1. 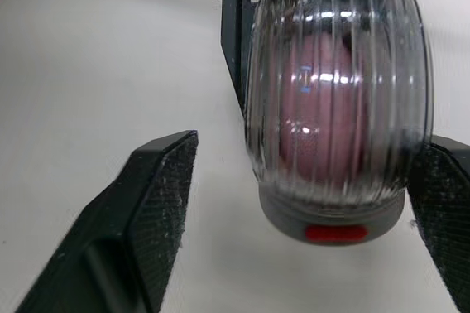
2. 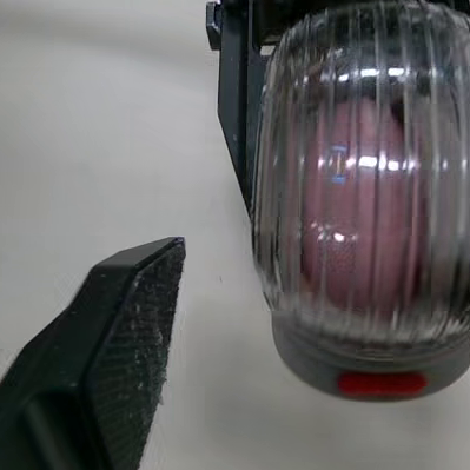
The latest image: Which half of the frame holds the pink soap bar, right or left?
Right.
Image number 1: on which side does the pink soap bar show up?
Right.
